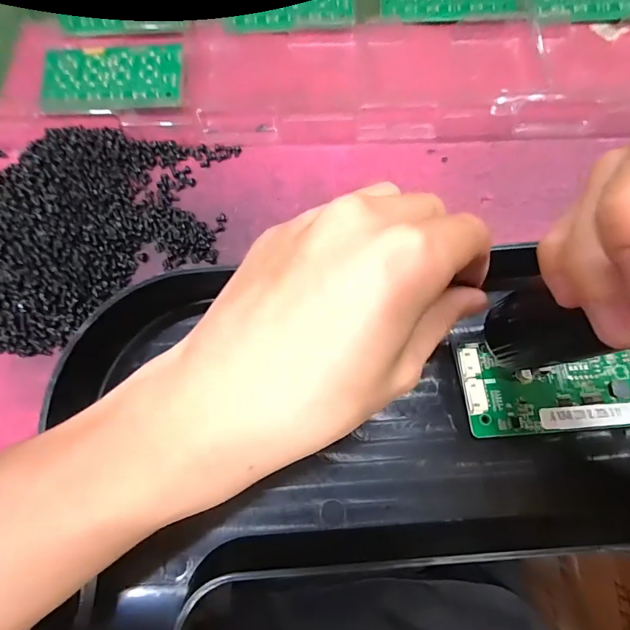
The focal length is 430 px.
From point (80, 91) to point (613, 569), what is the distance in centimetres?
78.2

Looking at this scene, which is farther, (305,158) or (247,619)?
(247,619)

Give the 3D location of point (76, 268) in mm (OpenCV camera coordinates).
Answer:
(-133, -26, 240)

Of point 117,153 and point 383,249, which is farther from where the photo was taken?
point 117,153

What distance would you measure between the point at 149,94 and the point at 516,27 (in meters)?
0.25

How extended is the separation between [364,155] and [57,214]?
7.36 inches

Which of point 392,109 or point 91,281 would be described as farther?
point 392,109

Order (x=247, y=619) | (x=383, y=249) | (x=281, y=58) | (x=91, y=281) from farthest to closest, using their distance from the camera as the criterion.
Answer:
(x=247, y=619) > (x=281, y=58) > (x=91, y=281) > (x=383, y=249)

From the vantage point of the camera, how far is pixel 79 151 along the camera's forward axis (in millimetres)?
263

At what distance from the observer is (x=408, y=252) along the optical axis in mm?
121

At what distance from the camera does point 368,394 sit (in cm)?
13.3

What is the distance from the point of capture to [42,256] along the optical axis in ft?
0.79

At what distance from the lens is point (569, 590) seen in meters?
0.69

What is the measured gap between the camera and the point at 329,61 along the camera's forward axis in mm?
293

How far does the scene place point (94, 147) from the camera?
0.871ft

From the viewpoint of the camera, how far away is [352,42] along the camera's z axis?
0.30 meters

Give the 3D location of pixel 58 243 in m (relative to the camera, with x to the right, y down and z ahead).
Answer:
(-0.145, -0.040, 0.242)

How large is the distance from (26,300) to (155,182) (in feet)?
0.33

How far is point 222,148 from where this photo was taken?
0.28 metres

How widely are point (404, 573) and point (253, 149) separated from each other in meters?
0.35

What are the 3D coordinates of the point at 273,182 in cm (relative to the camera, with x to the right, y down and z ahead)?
(-2.6, -8.3, 26.9)

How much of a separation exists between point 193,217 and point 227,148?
0.175ft

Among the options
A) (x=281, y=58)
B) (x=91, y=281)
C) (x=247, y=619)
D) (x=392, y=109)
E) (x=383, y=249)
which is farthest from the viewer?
(x=247, y=619)
